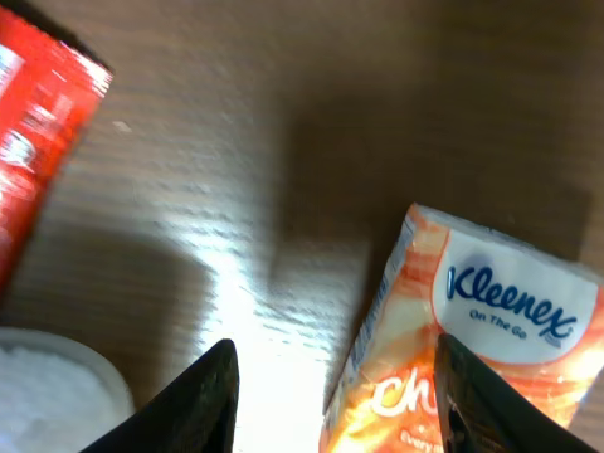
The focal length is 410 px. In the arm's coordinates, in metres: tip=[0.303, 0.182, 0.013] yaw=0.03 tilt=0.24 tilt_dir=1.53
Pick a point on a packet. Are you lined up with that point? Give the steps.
Packet: pixel (472, 287)
Spot straight below the gripper: (328, 328)
Offset right in the picture: about 0.034 m
Offset up in the picture: about 0.020 m
Picture right, in the arm's axes = (cos(yaw), sin(yaw)) = (cos(0.03), sin(0.03)) = (1.000, 0.030)
Picture up, in the arm's axes = (-sin(yaw), cos(yaw)) = (-0.030, 1.000)
Move = offset right * picture right + offset up * picture up = 0.034 * (1.000, 0.030) + 0.020 * (-0.030, 1.000) = (0.033, 0.021) m
Target = tip + move = (0.303, 0.182) + (0.033, 0.021) = (0.336, 0.203) m
Length of the move = sqrt(0.033^2 + 0.021^2) = 0.039 m
Lined up (within 0.02 m)? 0.039 >= 0.02, so no
